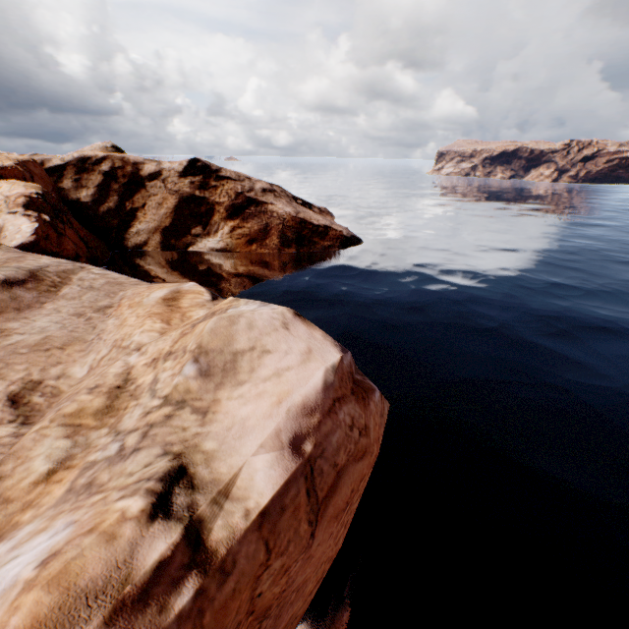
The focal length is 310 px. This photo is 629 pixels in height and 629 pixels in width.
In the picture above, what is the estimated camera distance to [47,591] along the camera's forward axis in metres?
2.54

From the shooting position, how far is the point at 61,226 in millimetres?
25125

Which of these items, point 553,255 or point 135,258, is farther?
point 553,255

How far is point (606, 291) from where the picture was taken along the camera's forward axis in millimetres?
28078

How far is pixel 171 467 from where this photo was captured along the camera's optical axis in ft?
12.6

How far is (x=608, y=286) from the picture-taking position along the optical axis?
95.5 ft

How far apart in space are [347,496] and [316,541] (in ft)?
2.80

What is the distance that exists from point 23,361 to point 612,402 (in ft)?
75.8

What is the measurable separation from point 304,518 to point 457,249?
133ft

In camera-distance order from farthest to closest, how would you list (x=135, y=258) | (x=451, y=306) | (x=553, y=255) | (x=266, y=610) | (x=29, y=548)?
(x=553, y=255) > (x=135, y=258) > (x=451, y=306) > (x=266, y=610) > (x=29, y=548)

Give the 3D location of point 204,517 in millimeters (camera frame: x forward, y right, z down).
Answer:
(3467, -1208, 2237)

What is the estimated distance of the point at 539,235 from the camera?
46375mm

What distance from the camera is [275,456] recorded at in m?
4.36

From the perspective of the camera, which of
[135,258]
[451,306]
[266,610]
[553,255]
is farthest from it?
[553,255]

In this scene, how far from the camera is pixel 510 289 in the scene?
28.0m

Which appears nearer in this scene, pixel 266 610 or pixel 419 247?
pixel 266 610

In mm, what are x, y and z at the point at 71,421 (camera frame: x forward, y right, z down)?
(5098, -3943, 1728)

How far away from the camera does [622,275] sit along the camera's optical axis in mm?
31734

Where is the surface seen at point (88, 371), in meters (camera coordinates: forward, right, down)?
(6.70, -4.80, 1.20)

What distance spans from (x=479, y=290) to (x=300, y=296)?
15774 millimetres

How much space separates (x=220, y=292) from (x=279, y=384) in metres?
22.7

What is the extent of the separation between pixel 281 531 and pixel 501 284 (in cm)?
3118

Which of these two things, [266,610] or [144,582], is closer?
[144,582]
